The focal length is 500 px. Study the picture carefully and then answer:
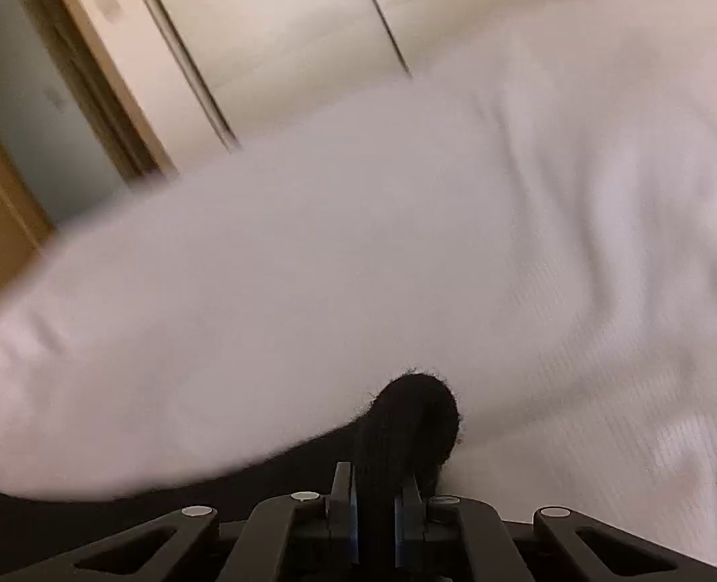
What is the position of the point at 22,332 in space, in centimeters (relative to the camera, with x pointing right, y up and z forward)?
(-40.5, -3.4, 49.8)

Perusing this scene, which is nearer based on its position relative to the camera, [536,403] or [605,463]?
[605,463]

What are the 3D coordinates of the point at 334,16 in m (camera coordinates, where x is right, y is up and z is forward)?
(-0.097, 1.019, 1.627)

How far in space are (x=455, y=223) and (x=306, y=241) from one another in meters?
0.125

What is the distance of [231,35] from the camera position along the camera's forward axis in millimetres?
1655

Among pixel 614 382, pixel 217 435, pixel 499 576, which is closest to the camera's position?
pixel 499 576

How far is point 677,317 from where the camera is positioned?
177 mm

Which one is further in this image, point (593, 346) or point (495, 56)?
point (495, 56)

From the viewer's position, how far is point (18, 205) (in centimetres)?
164.3

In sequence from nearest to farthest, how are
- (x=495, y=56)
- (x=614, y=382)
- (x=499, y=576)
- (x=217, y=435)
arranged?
(x=499, y=576) < (x=614, y=382) < (x=217, y=435) < (x=495, y=56)

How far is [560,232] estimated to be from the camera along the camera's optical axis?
0.242 m

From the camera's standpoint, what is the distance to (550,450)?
0.153m

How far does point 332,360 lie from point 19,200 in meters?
1.998

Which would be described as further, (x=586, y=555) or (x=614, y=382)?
(x=614, y=382)

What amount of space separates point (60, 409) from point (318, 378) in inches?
10.20

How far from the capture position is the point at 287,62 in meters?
1.724

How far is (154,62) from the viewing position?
160.2 centimetres

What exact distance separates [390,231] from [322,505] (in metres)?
0.244

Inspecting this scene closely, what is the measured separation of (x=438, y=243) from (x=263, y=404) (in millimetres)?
134

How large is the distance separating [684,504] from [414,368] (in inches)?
5.27

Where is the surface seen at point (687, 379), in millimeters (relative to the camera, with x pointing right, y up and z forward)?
(122, -29, 152)

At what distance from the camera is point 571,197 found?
25.3 cm

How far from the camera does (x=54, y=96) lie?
2311 millimetres
